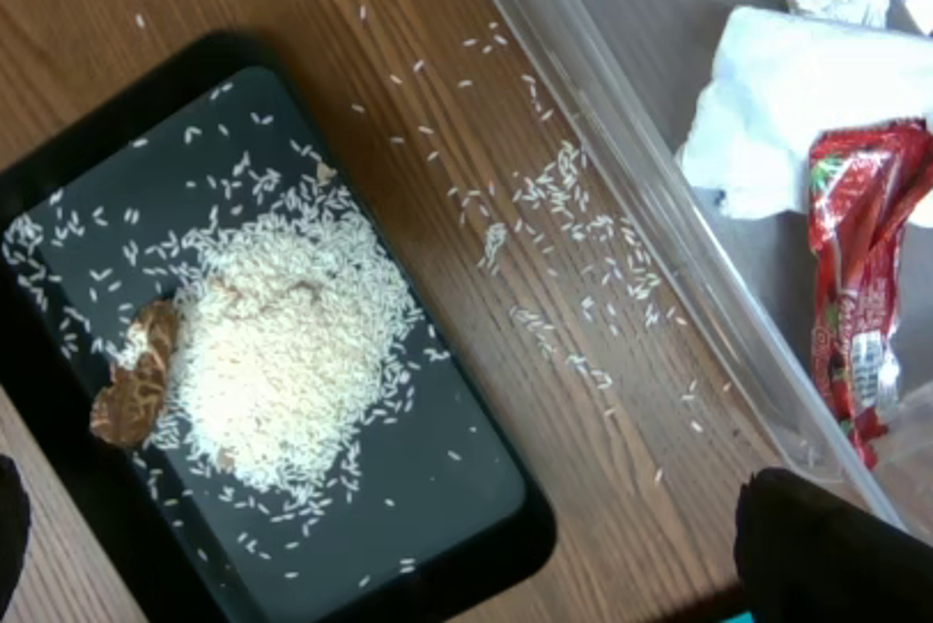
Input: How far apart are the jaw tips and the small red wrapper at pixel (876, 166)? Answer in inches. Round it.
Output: 11 in
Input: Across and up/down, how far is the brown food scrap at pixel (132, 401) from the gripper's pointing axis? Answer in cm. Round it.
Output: left by 12 cm / down by 15 cm
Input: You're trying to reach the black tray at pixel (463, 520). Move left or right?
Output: right
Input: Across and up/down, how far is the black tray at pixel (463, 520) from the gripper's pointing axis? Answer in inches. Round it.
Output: right by 1 in / down by 8 in
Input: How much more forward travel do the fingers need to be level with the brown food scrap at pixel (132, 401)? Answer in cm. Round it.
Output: 21 cm
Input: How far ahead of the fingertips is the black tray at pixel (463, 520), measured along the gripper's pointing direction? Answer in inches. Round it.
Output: 8 in
